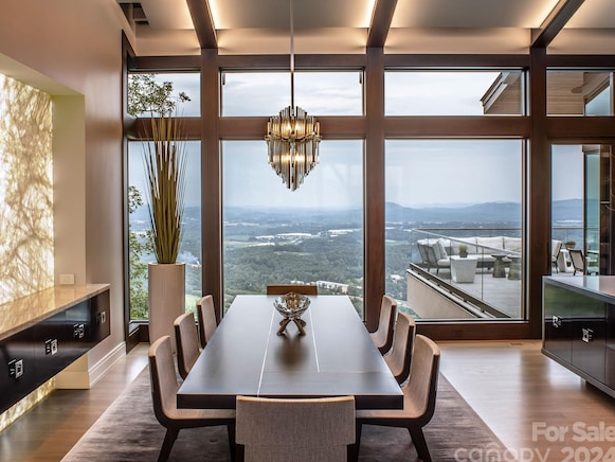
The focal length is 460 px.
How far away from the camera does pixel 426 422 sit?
90.8 inches

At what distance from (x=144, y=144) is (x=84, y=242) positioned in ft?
5.27

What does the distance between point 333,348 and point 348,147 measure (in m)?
3.05

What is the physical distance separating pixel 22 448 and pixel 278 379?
1.85 metres

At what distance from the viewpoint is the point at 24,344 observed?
2.52m

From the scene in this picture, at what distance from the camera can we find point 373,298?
199 inches

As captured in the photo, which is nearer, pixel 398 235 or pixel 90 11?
pixel 90 11

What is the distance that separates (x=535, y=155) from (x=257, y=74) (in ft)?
10.5

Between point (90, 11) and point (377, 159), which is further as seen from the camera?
point (377, 159)

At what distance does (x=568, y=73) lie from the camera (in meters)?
5.16

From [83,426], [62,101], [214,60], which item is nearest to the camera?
[83,426]

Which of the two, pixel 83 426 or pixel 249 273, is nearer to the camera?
pixel 83 426

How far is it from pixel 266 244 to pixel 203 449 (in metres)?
2.77

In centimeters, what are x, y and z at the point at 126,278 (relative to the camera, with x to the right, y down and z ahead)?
(-190, 50, 482)

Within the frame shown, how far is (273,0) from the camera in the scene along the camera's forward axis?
437 centimetres

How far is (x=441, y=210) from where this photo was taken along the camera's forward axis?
527 centimetres

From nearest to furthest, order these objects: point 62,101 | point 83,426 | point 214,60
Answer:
point 83,426 < point 62,101 < point 214,60

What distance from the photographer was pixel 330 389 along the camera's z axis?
2005 mm

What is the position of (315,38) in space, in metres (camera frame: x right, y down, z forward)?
(0.09, -2.08, 4.98)

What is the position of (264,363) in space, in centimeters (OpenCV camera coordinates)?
(-22, 67, 230)

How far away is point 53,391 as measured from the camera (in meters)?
3.68

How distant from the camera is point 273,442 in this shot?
67.7 inches

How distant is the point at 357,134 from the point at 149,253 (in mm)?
2641
